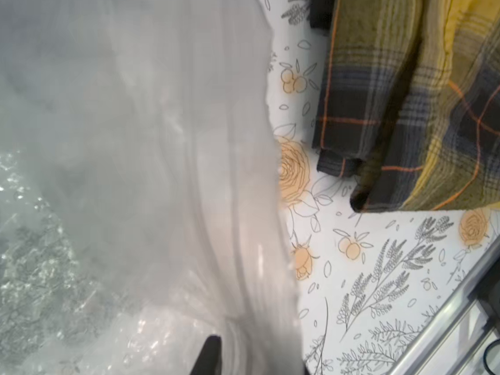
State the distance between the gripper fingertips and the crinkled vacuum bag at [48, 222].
11.7 centimeters.

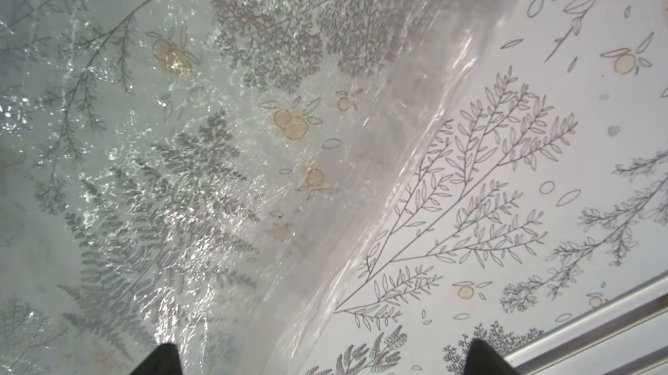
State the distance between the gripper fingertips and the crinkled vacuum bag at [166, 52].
12.9 centimeters.

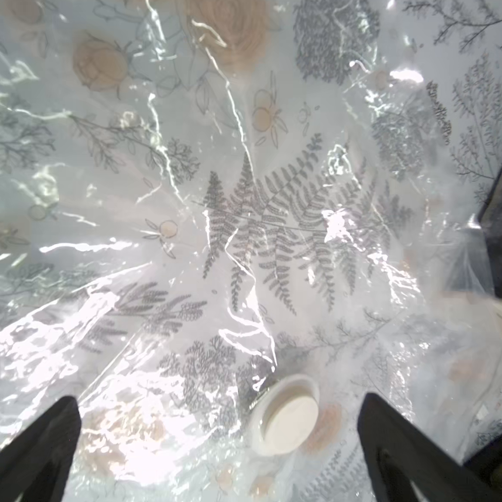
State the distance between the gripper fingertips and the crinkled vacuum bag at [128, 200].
8.5 centimeters.

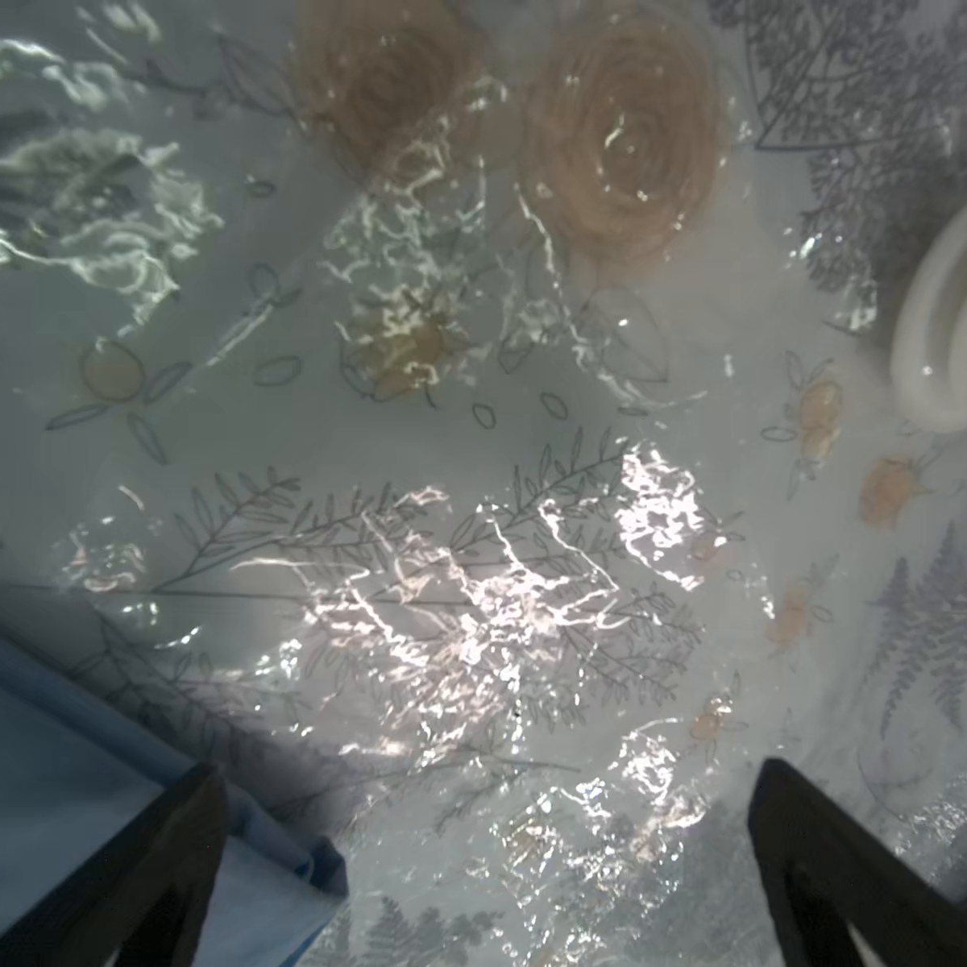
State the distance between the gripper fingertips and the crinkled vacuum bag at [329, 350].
7.7 centimeters.

